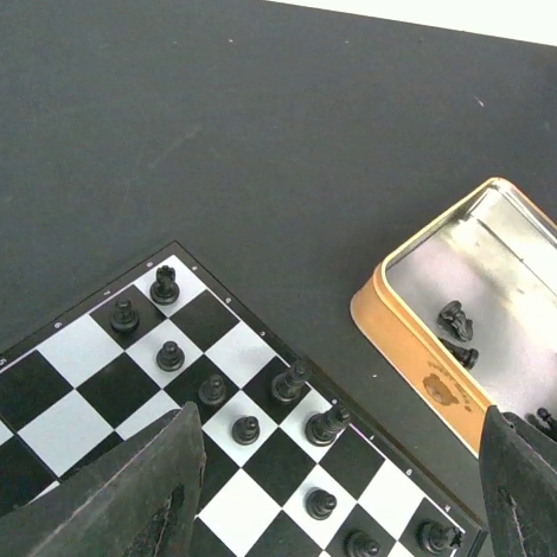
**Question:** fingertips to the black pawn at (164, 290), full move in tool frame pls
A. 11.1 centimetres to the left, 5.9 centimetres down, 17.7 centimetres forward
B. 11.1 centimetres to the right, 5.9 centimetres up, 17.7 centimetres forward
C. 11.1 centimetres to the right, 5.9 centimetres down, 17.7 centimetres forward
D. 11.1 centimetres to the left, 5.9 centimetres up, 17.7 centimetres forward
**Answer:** A.

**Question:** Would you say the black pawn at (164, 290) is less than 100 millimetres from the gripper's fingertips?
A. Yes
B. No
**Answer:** B.

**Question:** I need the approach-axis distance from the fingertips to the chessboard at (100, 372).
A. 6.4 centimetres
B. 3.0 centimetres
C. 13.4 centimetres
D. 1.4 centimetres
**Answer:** C.

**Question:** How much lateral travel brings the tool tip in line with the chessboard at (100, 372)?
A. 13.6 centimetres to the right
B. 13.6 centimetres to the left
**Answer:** B.

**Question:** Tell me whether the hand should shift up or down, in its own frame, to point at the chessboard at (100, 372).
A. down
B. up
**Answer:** A.

